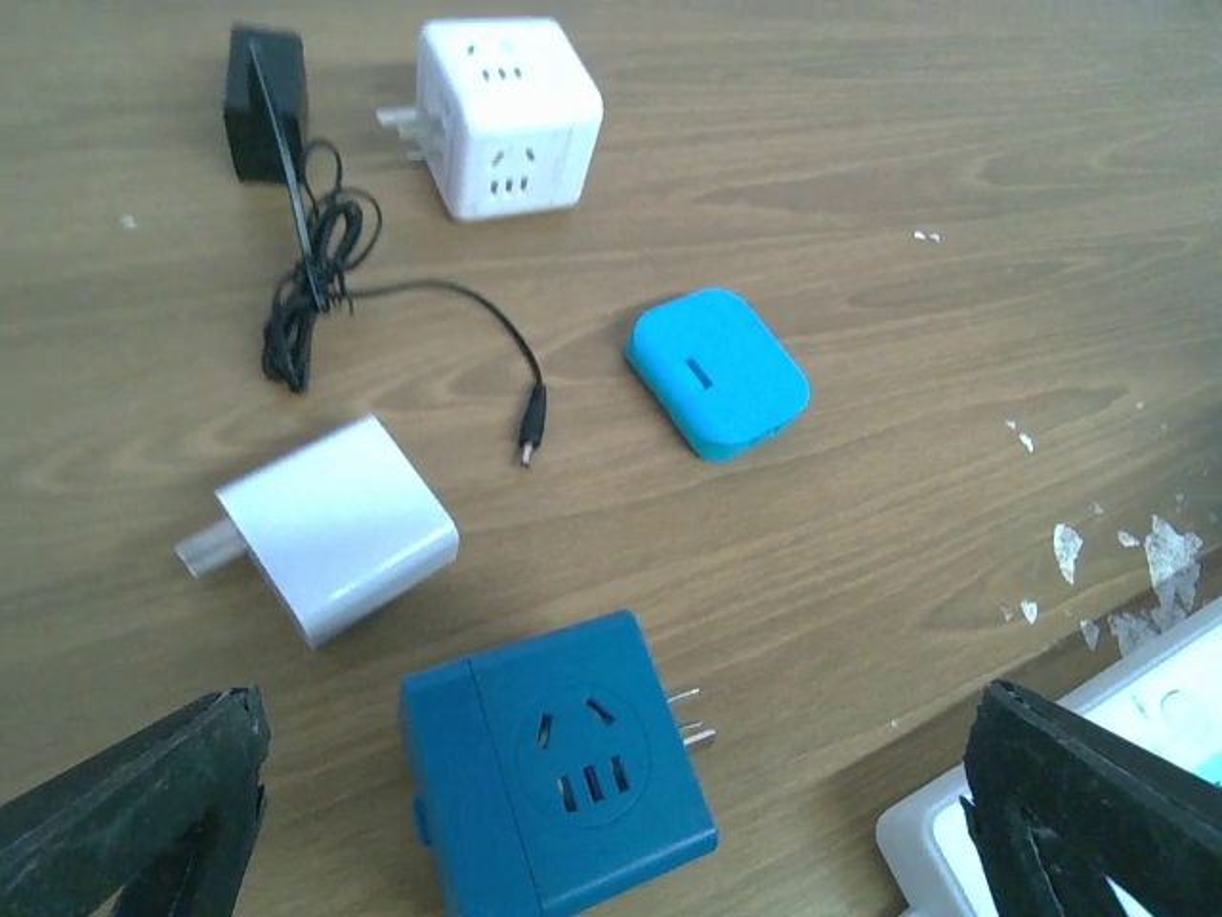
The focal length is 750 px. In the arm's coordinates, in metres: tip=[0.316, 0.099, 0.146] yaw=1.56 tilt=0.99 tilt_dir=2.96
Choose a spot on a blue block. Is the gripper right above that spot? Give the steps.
Blue block: at (562, 801)
Spot straight below the gripper: (525, 802)
Offset right in the picture ~ 0.008 m
Offset up in the picture ~ 0.001 m
Picture right, in the arm's axes = (cos(yaw), sin(yaw)) = (cos(1.56), sin(1.56)) = (0.011, 1.000)
Picture up, in the arm's axes = (-sin(yaw), cos(yaw)) = (-1.000, 0.011)
Move = offset right * picture right + offset up * picture up = 0.008 * (0.011, 1.000) + 0.001 * (-1.000, 0.011) = (-0.001, 0.008) m
New position = tip + move = (0.316, 0.099) + (-0.001, 0.008) = (0.315, 0.107) m
Length of the move = sqrt((-0.001)**2 + 0.008**2) = 0.008 m
Lined up (within 0.02 m)? 0.008 < 0.02, so yes
